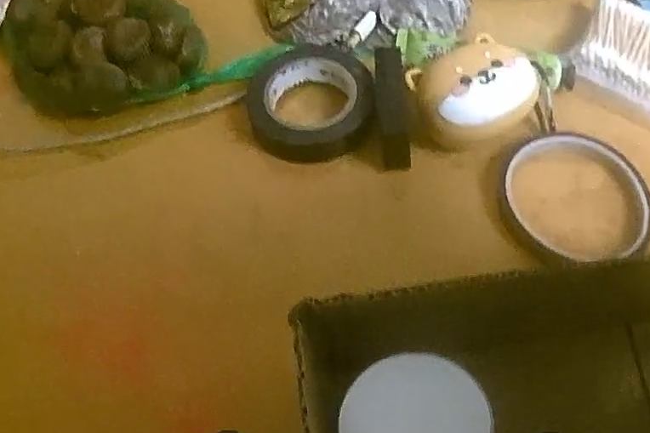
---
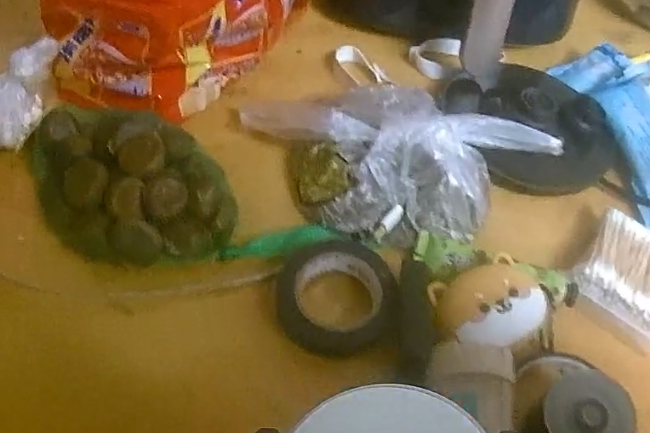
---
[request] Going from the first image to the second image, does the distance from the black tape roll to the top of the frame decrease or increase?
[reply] increase
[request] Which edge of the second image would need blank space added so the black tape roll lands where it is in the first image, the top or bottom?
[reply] bottom
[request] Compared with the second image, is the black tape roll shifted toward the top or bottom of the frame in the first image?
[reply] top
